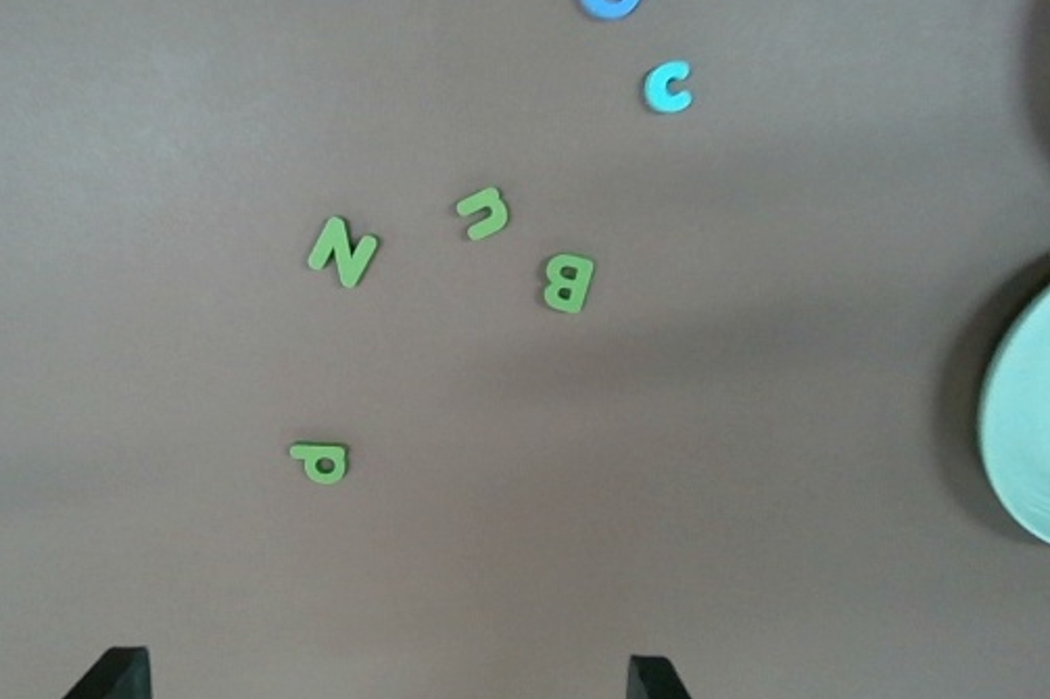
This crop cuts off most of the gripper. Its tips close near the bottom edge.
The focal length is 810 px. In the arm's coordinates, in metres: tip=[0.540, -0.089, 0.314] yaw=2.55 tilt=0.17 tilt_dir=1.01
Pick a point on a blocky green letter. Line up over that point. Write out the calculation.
Blocky green letter: at (335, 243)
Going straight down, the gripper lands at: (419, 357)
Gap right in the image: about -0.045 m
Gap up in the image: about 0.067 m
Image right, in the arm's axes = (cos(yaw), sin(yaw)) = (cos(2.55), sin(2.55)) = (-0.830, 0.558)
Image up, in the arm's axes = (-sin(yaw), cos(yaw)) = (-0.558, -0.830)
Move = gap right * image right + gap up * image up = -0.045 * (-0.830, 0.558) + 0.067 * (-0.558, -0.830) = (0.000, -0.081) m
Goal = tip + move = (0.540, -0.089) + (0.000, -0.081) = (0.540, -0.170) m
Length of the move = sqrt(0.000^2 + (-0.081)^2) = 0.081 m
Lined up before moving (within 0.02 m)? 0.081 >= 0.02, so no
